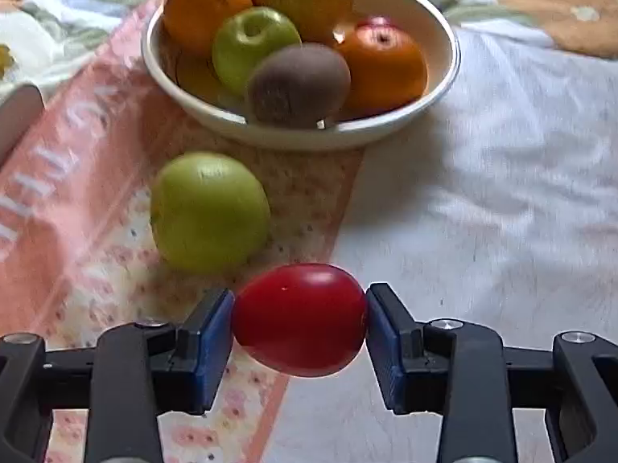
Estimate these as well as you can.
**Question:** For the red fruit at [302, 315] and the green apple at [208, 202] to be equally far from the camera by moving only the red fruit at [302, 315], should the red fruit at [302, 315] go toward the camera or away from the camera?
**Answer:** away from the camera

**Question:** If something were placed exactly halfway between the green apple and the red fruit at [302, 315], would it appear to the right of the green apple?
**Answer:** yes

**Question:** To tow the green apple over to the red fruit at [302, 315], which way should the robot drag it, left or right?
**Answer:** right

